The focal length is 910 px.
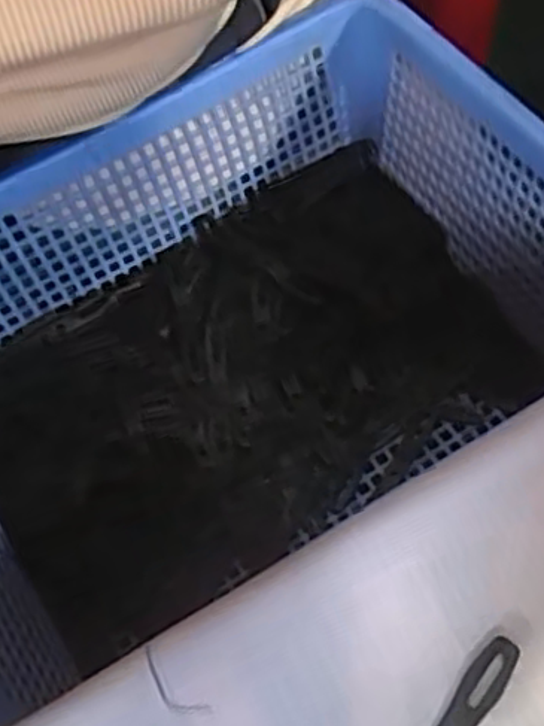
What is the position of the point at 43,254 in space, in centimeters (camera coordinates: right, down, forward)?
(-10.3, -4.9, 43.0)

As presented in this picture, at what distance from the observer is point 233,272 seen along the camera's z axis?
0.450m

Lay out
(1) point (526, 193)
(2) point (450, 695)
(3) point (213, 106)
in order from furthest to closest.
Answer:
(3) point (213, 106) > (1) point (526, 193) > (2) point (450, 695)

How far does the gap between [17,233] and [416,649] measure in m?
0.271

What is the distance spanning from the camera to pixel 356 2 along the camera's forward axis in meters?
0.431

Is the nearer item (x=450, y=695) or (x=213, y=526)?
(x=450, y=695)

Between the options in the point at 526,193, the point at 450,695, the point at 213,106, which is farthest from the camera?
the point at 213,106

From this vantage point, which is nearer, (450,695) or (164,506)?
(450,695)

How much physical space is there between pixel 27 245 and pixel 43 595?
0.513ft

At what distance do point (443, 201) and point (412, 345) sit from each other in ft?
0.242

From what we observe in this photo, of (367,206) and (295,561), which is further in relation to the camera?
(367,206)

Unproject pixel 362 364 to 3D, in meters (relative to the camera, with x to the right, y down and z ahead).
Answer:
(0.043, 0.001, 0.424)

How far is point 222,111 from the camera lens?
43.4 cm

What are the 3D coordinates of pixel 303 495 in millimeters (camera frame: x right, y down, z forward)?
(14, 60, 407)

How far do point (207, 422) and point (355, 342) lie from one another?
0.259 ft

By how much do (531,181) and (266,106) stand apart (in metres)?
0.134

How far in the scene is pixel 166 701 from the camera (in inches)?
9.18

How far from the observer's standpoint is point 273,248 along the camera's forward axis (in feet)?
1.492

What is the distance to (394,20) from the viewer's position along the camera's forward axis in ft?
1.384

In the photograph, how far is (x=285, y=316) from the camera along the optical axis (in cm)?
43.9

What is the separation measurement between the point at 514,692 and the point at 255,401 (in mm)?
218

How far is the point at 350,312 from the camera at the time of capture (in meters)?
0.436

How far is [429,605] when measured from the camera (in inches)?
9.41
